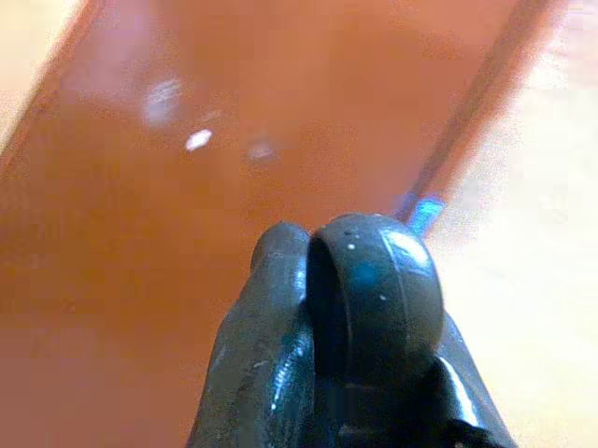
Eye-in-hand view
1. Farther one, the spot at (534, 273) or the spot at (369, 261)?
It would be the spot at (534, 273).
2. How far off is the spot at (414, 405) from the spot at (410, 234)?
27 mm or so.
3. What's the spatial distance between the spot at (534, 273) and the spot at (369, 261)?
approx 562 mm
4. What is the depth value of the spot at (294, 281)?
67 mm.
